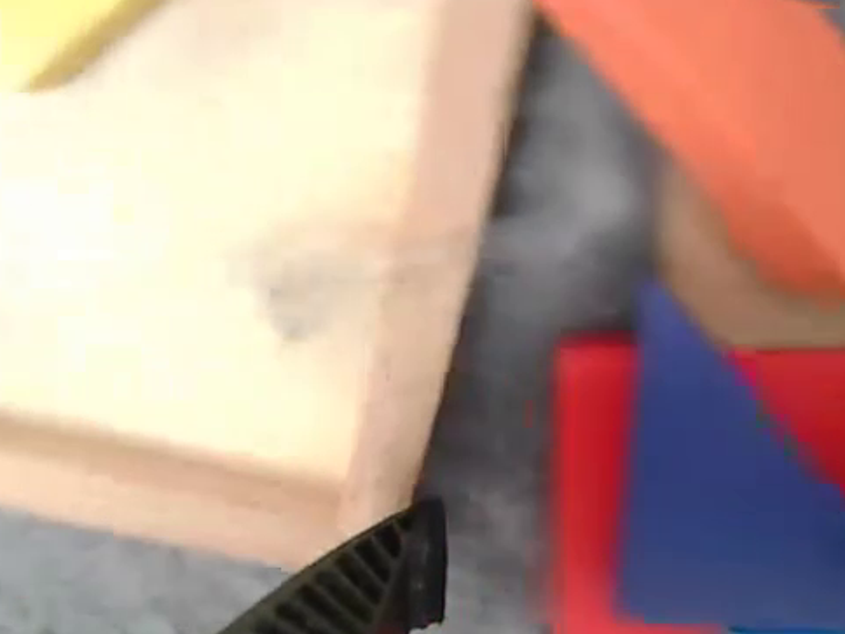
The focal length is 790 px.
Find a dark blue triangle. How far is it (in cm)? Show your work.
Pixel: (739, 540)
Endpoints: (621, 600), (793, 454)
Size in pixels = √((793 - 621)² + (600 - 454)²) = 226 px
True size ≈ 3.1 cm
Depth = focal length · true size / size in pixels = 790 · 3.1 / 226 = 10.8 cm
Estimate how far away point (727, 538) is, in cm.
10.7
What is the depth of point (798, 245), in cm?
9.4
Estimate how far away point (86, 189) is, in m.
0.107
